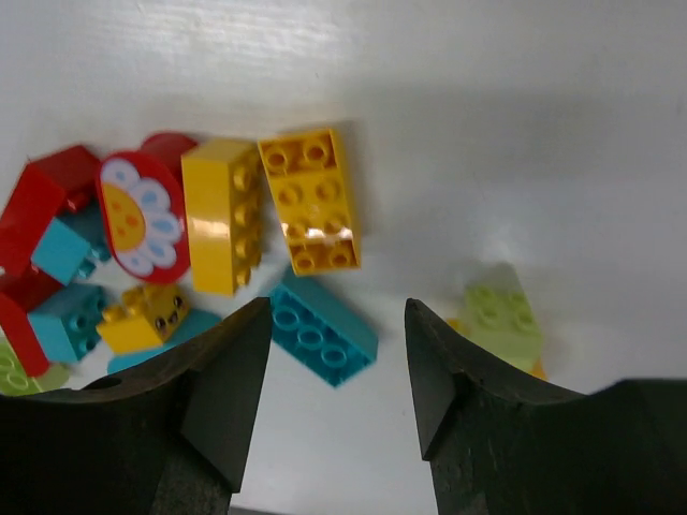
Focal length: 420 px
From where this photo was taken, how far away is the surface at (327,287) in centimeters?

It's roughly 21.9 cm from the lens.

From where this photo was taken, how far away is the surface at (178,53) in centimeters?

It's roughly 17.2 cm from the lens.

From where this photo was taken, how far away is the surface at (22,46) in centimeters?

It's roughly 17.8 cm from the lens.

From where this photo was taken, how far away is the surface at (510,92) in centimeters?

It's roughly 16.5 cm from the lens.

